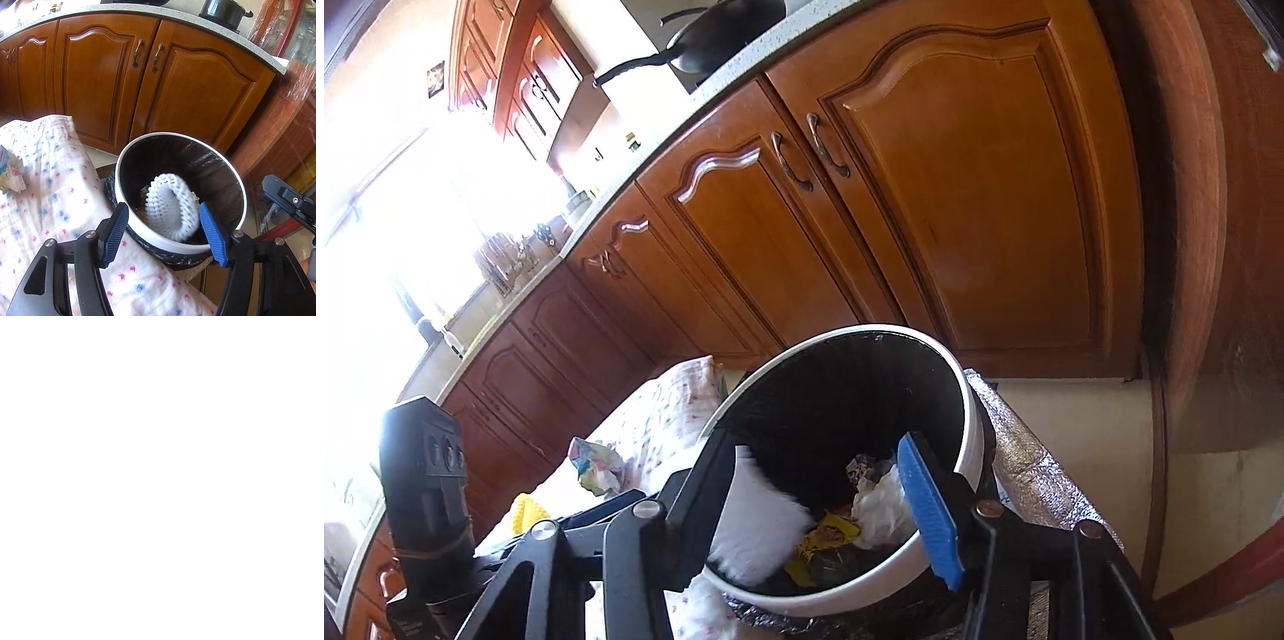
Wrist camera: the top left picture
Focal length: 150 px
* **the white dotted cloth at (48, 214) distance from the black plastic bag at (223, 182):** 286 mm
* **the surface at (142, 83) distance from the surface at (88, 225):** 516 mm
* **the surface at (281, 140) distance from the surface at (228, 69):** 323 mm
